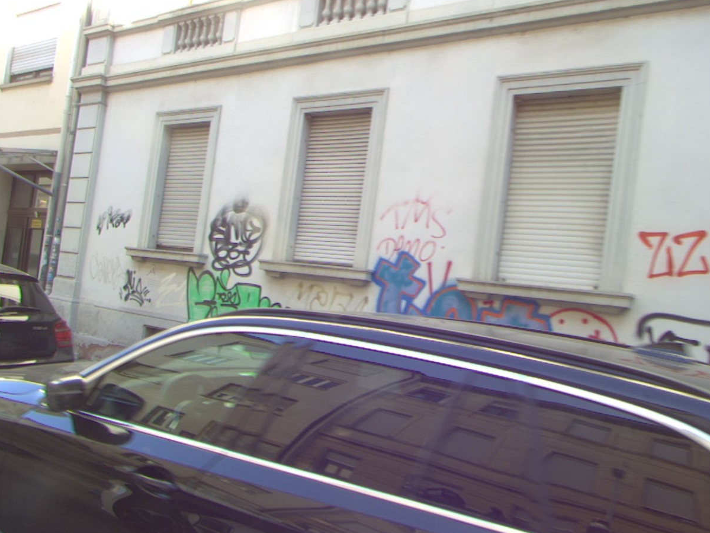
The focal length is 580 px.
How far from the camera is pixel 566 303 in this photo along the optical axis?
17.2ft

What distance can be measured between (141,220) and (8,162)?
4.46 m

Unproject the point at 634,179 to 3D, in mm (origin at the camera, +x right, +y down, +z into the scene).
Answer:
(2479, -745, 5060)

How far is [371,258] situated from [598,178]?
8.32 feet

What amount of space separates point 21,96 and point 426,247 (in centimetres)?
945

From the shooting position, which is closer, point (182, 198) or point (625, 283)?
point (625, 283)

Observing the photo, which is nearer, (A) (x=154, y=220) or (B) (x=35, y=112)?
(A) (x=154, y=220)

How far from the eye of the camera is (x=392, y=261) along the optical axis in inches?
256

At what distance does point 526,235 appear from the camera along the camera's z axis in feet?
18.9

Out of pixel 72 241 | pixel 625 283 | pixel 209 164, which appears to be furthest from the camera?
pixel 72 241

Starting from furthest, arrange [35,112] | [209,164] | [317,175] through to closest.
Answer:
[35,112] > [209,164] > [317,175]

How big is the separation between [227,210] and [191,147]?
1.44 meters

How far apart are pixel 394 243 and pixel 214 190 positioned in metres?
3.11

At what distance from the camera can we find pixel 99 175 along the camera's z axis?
10.1 metres

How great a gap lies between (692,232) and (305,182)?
4.51 metres

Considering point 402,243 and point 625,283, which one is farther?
point 402,243

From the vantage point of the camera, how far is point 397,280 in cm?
639

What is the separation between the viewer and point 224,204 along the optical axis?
8.20m

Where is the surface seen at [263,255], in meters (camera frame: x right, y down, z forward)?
(-1.15, -0.12, 7.64)

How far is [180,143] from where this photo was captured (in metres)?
9.09

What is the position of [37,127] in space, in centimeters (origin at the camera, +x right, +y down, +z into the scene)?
(-576, -242, 1133)

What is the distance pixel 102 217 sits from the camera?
32.3 feet

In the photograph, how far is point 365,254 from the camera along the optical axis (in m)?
6.67
